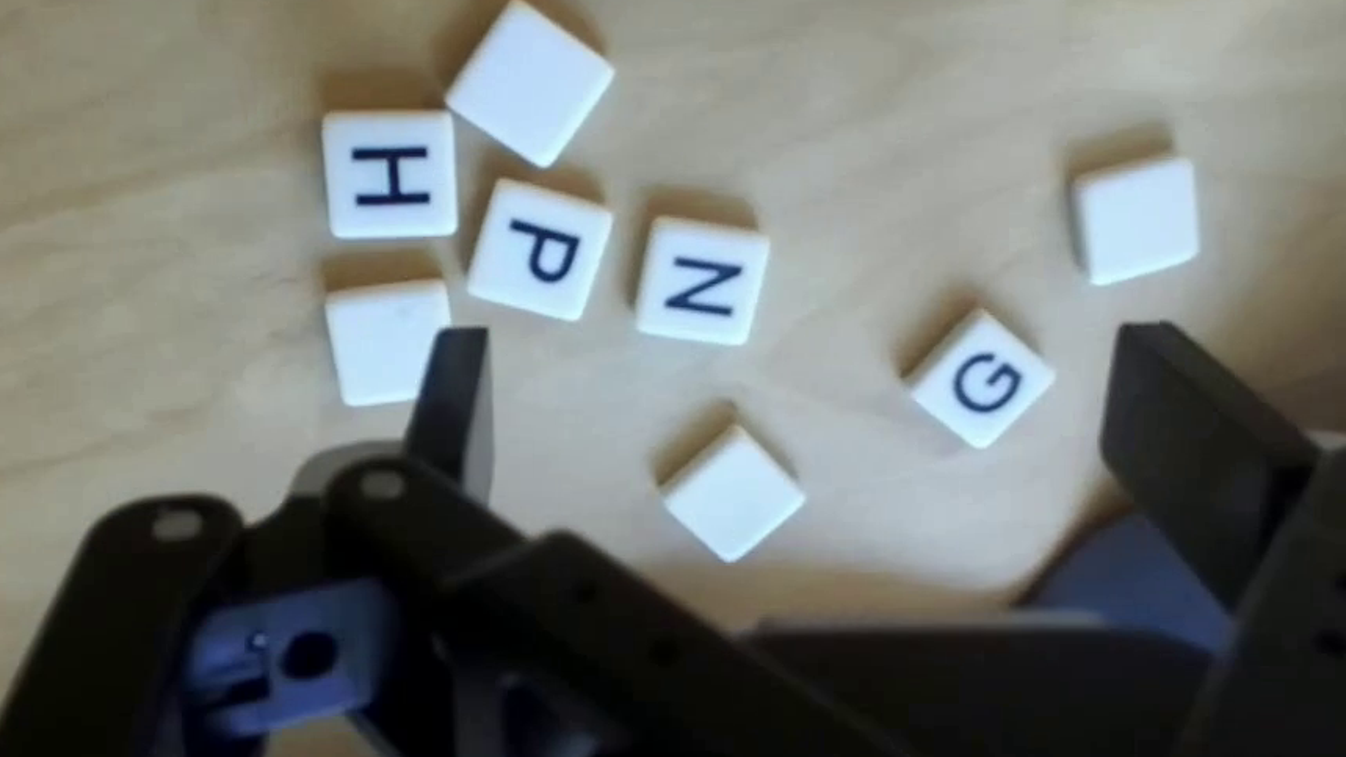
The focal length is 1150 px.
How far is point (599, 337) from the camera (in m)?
0.187
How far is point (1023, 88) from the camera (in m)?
0.180
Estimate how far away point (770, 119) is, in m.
0.177
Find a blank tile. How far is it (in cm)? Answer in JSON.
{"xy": [732, 494], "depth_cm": 19.5}
